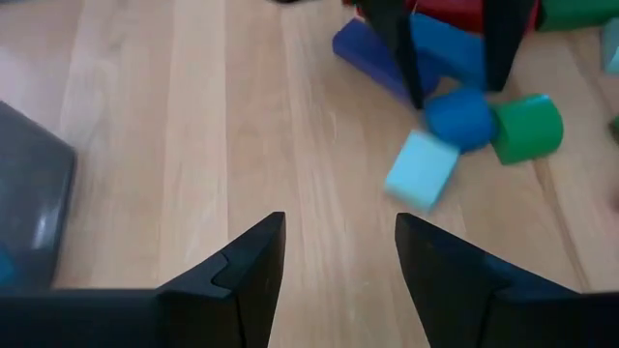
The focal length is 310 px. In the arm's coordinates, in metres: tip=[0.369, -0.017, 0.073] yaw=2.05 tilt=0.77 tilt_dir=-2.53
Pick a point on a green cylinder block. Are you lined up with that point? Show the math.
Green cylinder block: pixel (529, 122)
Where the gripper would land if it went straight down: (347, 264)
Error right in the picture ≈ 0.105 m
Error up in the picture ≈ 0.070 m
Picture right, in the arm's axes = (cos(yaw), sin(yaw)) = (cos(2.05), sin(2.05)) = (-0.461, 0.887)
Picture up, in the arm's axes = (-sin(yaw), cos(yaw)) = (-0.887, -0.461)
Move = error right × picture right + error up × picture up = 0.105 × (-0.461, 0.887) + 0.070 × (-0.887, -0.461) = (-0.110, 0.061) m
Goal = tip + move = (0.369, -0.017) + (-0.110, 0.061) = (0.259, 0.044) m
Distance to move = √((-0.110)² + 0.061²) = 0.126 m
Lined up (within 0.02 m)? 0.126 ≥ 0.02, so no
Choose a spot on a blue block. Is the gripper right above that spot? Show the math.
Blue block: pixel (427, 160)
Where the gripper would land if it went straight down: (347, 264)
Error right in the picture ≈ 0.047 m
Error up in the picture ≈ 0.052 m
Picture right, in the arm's axes = (cos(yaw), sin(yaw)) = (cos(2.05), sin(2.05)) = (-0.461, 0.887)
Picture up, in the arm's axes = (-sin(yaw), cos(yaw)) = (-0.887, -0.461)
Move = error right × picture right + error up × picture up = 0.047 × (-0.461, 0.887) + 0.052 × (-0.887, -0.461) = (-0.068, 0.018) m
Goal = tip + move = (0.369, -0.017) + (-0.068, 0.018) = (0.301, 0.001) m
Distance to move = √((-0.068)² + 0.018²) = 0.070 m
Lined up (within 0.02 m)? 0.070 ≥ 0.02, so no
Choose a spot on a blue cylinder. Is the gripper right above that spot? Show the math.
Blue cylinder: pixel (460, 122)
Where the gripper would land if it went straight down: (347, 264)
Error right in the picture ≈ 0.067 m
Error up in the picture ≈ 0.071 m
Picture right, in the arm's axes = (cos(yaw), sin(yaw)) = (cos(2.05), sin(2.05)) = (-0.461, 0.887)
Picture up, in the arm's axes = (-sin(yaw), cos(yaw)) = (-0.887, -0.461)
Move = error right × picture right + error up × picture up = 0.067 × (-0.461, 0.887) + 0.071 × (-0.887, -0.461) = (-0.094, 0.027) m
Goal = tip + move = (0.369, -0.017) + (-0.094, 0.027) = (0.275, 0.010) m
Distance to move = √((-0.094)² + 0.027²) = 0.098 m
Lined up (within 0.02 m)? 0.098 ≥ 0.02, so no
